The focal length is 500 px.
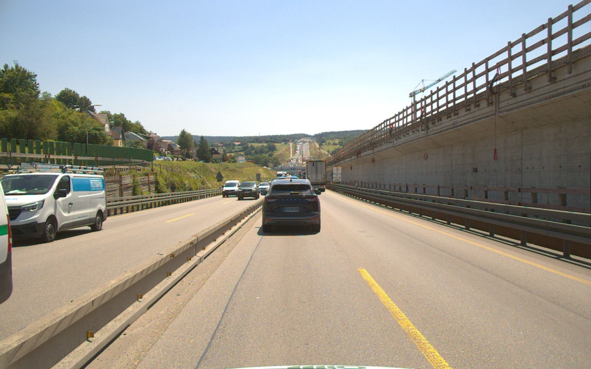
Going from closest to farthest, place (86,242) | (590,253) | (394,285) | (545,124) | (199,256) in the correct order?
(394,285), (199,256), (590,253), (86,242), (545,124)

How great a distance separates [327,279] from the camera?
7.88 meters

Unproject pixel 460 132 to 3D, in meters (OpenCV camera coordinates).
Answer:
(8.00, -2.32, 24.86)

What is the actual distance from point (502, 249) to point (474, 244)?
86 cm

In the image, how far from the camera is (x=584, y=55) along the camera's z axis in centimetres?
1383

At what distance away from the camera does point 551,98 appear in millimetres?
15543

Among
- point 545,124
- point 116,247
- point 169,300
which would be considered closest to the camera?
point 169,300

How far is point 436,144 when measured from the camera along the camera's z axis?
99.6 ft

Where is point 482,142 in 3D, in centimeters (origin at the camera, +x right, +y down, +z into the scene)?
(872, -176, 2381)

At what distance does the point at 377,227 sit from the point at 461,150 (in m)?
12.3

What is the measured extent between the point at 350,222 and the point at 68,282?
12301 mm

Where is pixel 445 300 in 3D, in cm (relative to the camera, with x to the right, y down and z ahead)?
(189, 148, 648)

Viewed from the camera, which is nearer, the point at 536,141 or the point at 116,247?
the point at 116,247

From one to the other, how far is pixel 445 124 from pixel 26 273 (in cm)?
2353

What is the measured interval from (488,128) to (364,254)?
13.7 meters

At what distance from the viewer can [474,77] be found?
21360mm

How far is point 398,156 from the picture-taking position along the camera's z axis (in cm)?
4242

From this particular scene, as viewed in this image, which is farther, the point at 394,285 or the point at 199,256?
the point at 199,256

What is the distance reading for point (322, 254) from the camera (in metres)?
10.8

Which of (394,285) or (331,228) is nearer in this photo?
(394,285)

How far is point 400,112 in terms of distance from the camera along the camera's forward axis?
36.6 m

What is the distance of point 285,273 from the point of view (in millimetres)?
8494

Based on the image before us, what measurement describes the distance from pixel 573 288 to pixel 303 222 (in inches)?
323
